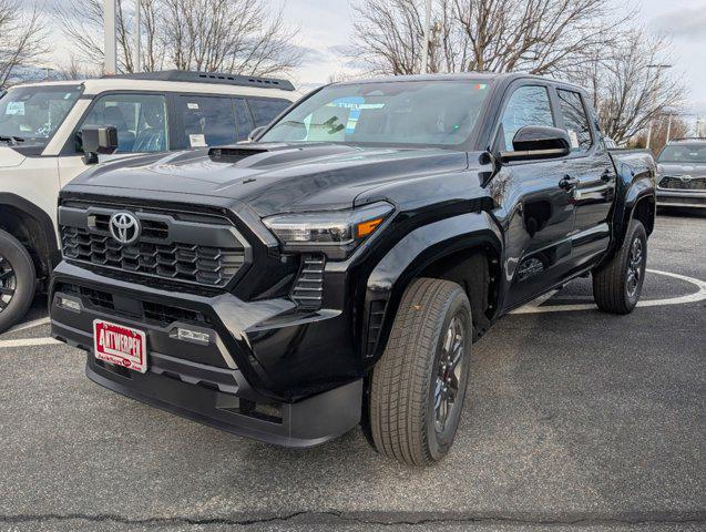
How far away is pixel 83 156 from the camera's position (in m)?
5.10

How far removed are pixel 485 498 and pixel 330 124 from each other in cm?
230

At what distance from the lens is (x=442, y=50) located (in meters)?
23.8

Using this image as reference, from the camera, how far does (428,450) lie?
2.77 m

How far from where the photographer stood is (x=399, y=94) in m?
3.93

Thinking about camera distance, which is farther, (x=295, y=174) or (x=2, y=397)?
(x=2, y=397)

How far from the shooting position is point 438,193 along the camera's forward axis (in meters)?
2.84

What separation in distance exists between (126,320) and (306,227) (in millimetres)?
820

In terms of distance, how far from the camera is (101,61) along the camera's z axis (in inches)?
867

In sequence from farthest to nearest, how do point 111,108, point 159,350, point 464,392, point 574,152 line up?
point 111,108 → point 574,152 → point 464,392 → point 159,350

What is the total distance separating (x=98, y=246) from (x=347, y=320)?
45.1 inches

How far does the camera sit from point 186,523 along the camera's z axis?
8.15 ft

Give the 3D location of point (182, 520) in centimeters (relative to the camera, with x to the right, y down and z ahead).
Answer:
(-64, 96, 250)

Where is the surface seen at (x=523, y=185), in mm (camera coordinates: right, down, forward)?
(903, -425, 3516)

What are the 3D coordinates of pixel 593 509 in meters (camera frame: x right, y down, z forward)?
(0.95, 0.96, 2.63)

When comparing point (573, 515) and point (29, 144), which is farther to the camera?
point (29, 144)

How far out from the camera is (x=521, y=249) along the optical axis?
3.49 metres

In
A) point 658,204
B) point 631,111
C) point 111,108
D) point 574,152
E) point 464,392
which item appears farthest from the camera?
point 631,111

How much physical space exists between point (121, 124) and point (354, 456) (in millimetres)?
3781

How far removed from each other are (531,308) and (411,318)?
3340 mm

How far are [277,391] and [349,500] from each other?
643 mm

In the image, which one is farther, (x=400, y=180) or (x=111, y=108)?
(x=111, y=108)

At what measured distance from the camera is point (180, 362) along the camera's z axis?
2424mm
